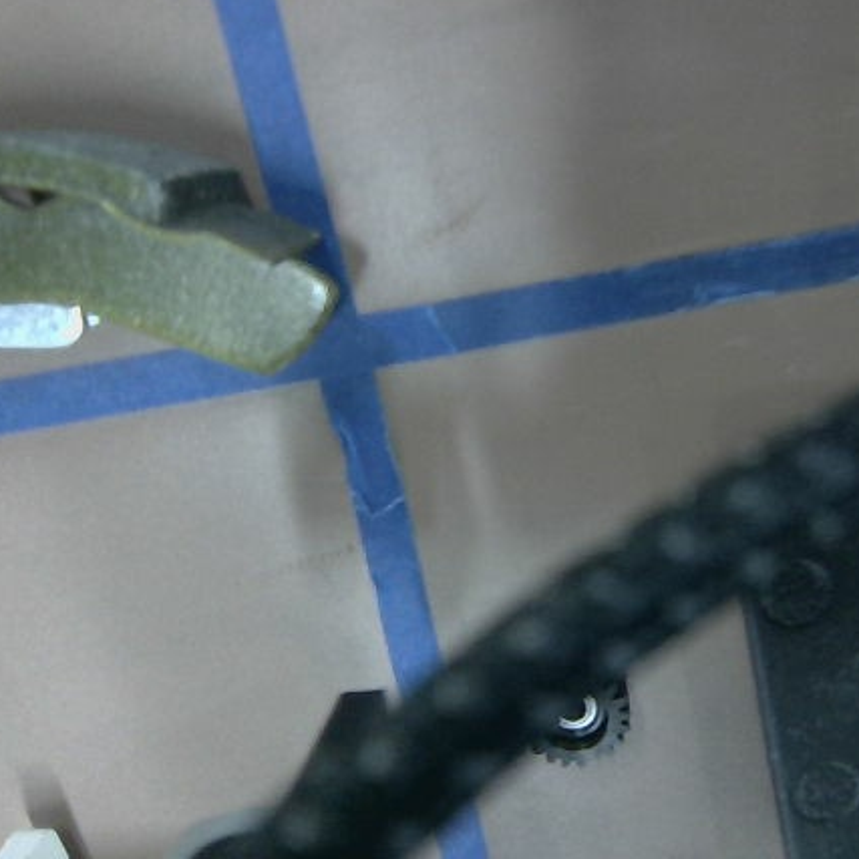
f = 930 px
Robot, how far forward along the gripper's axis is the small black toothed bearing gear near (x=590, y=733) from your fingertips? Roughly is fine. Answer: 3 cm.
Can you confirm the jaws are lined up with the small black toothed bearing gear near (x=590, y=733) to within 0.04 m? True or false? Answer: True.
